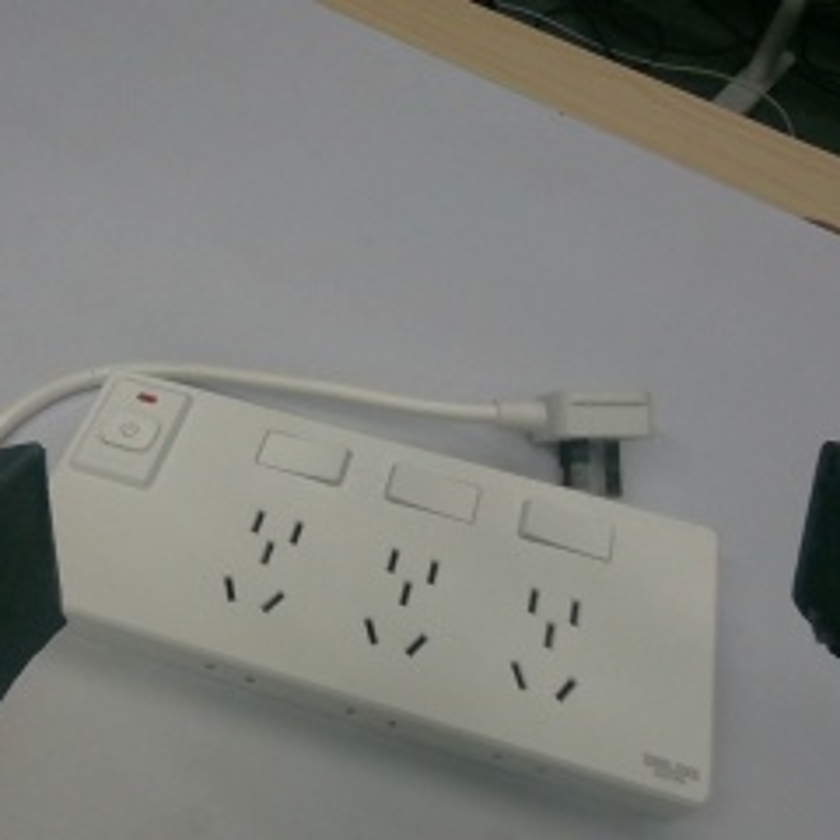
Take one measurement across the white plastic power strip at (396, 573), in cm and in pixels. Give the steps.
Physical size ≈ 8.6 cm
Edges: (357, 719), (429, 456)
Apparent size = √((429 - 357)² + (719 - 456)²) = 273 px
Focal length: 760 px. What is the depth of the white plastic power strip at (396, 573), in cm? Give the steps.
Depth = focal length × physical size / apparent size = 760 × 8.6 / 273 = 23.9 cm
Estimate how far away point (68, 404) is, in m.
0.289
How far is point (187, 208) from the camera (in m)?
0.353
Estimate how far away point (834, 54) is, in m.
1.642
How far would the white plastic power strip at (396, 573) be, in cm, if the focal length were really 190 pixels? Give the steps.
Depth = focal length × physical size / apparent size = 190 × 8.6 / 273 = 6.0 cm
